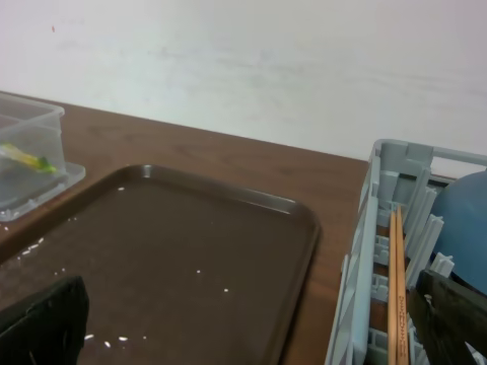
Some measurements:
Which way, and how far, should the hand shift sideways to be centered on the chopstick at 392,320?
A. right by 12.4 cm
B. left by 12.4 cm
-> A
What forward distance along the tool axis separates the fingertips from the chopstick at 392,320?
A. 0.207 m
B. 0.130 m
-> B
